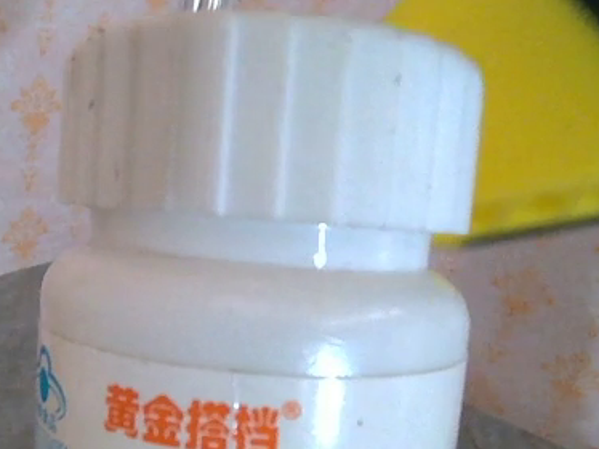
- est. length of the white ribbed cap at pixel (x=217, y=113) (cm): 3.8
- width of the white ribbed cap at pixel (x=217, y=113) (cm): 1.5
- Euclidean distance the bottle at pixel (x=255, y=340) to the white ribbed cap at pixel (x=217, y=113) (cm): 1.7
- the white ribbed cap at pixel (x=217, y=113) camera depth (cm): 4.6
